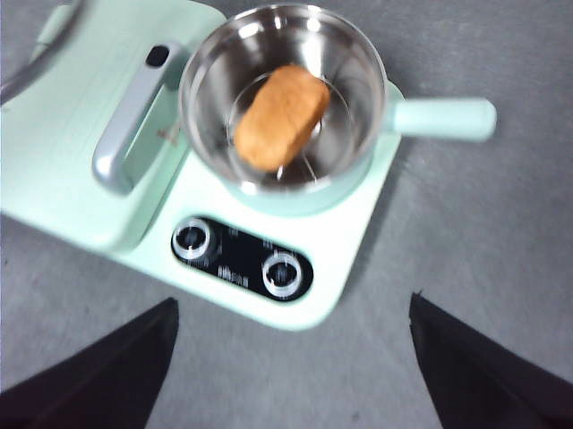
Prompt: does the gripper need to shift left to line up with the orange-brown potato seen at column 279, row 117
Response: Yes.

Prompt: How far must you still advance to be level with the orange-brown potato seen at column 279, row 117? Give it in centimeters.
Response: 19.9

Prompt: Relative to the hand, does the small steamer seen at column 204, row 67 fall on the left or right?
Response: left

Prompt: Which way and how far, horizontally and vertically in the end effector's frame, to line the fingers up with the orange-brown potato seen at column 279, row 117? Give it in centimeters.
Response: left 1.1; up 3.0

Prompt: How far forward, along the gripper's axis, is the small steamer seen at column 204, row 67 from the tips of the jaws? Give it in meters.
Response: 0.218

